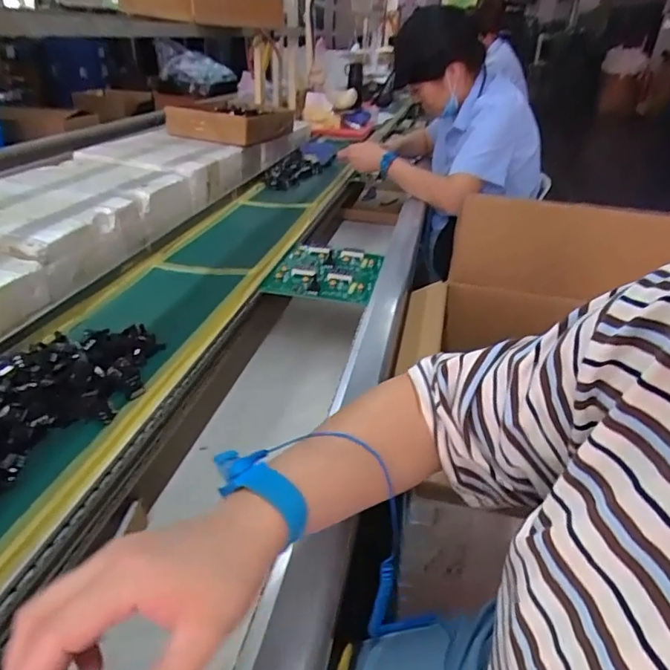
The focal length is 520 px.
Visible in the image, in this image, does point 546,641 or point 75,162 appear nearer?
point 546,641

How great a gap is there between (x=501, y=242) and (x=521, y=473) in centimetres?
56.1

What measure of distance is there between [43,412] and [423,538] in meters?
0.58

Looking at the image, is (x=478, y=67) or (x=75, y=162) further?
(x=478, y=67)

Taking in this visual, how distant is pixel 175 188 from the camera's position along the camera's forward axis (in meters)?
1.02

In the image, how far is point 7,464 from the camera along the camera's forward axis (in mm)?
423

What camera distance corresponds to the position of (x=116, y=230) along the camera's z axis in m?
0.85

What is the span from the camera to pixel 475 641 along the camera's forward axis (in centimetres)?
43.7

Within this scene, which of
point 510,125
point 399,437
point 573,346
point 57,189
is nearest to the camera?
point 573,346

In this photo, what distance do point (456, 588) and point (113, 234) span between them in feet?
2.58

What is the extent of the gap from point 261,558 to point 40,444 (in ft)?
0.99

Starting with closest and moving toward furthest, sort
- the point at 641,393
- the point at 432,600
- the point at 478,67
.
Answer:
the point at 641,393, the point at 432,600, the point at 478,67

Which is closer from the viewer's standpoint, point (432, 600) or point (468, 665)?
point (468, 665)

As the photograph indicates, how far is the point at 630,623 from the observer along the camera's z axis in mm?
208

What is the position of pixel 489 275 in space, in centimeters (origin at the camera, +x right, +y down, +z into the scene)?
(25.5, -9.9, 85.2)

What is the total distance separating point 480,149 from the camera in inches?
46.12

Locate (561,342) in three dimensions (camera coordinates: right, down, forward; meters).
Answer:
(0.135, 0.005, 0.306)

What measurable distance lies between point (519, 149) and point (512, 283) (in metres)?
0.50

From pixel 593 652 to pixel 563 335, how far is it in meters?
0.17

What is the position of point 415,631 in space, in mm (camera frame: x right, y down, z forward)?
(77, 281, 490)

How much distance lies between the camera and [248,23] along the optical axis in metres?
1.17

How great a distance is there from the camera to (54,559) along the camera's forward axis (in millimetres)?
390

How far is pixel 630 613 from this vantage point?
0.21 m
